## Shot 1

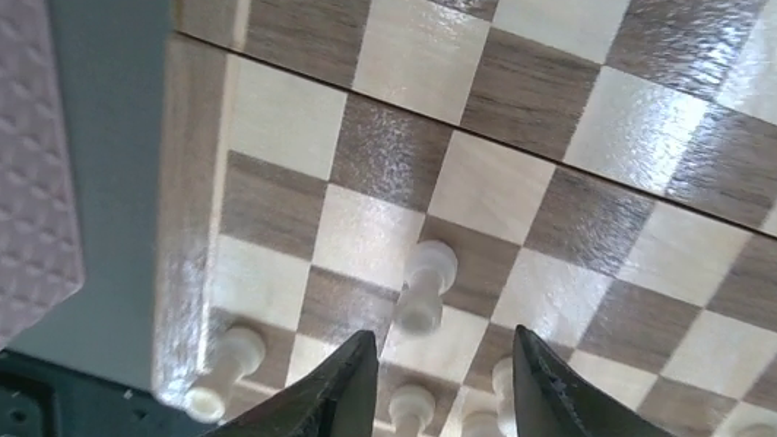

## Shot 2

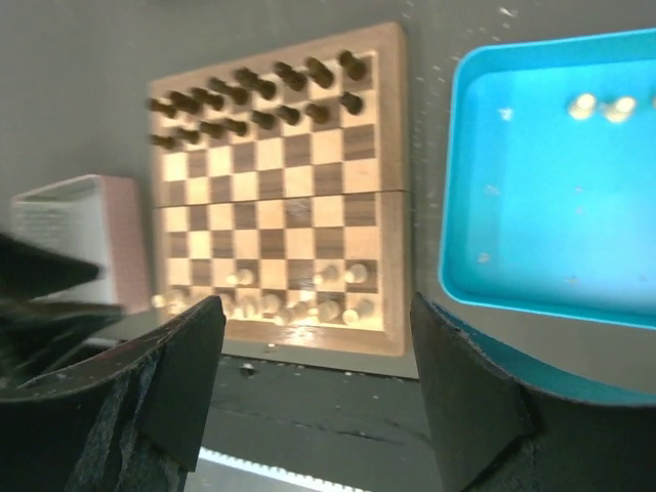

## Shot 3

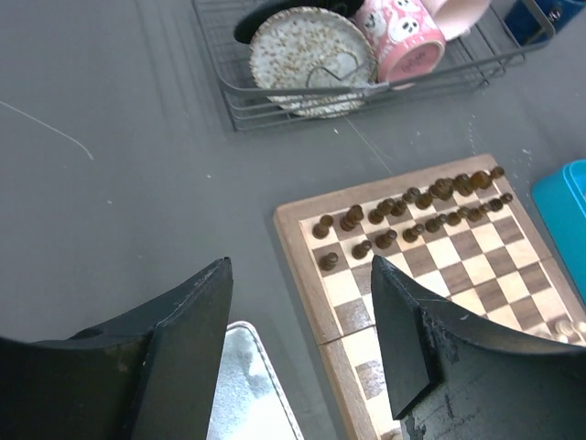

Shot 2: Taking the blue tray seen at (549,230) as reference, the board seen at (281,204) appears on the left side in the photo.
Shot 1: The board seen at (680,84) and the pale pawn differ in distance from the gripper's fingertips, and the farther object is the board.
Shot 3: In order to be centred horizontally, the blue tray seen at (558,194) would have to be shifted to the left.
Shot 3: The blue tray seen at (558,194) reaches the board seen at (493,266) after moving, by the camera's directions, 10.3 cm to the left, 8.1 cm down and 4.0 cm back.
